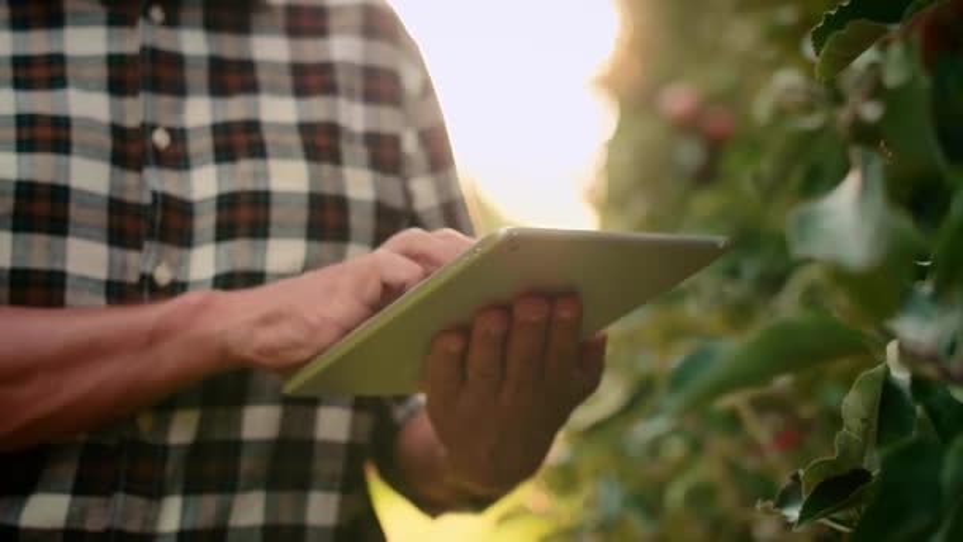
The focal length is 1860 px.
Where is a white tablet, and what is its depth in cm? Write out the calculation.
Pixel: (499, 282)
Edge pixels: (284, 387), (721, 238)
Apparent size = √((721 - 284)² + (387 - 238)²) = 462 px
Physical size ≈ 25.1 cm
Distance = focal length · physical size / apparent size = 1860 · 25.1 / 462 = 101.1 cm
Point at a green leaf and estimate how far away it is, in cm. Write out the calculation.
Pixel: (770, 358)
Edge pixels: (667, 398), (852, 328)
Apparent size = √((852 - 667)² + (398 - 328)²) = 198 px
Physical size ≈ 9.0 cm
Distance = focal length · physical size / apparent size = 1860 · 9.0 / 198 = 84.5 cm
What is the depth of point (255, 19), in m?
1.307
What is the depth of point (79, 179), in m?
1.183
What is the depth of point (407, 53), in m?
1.338
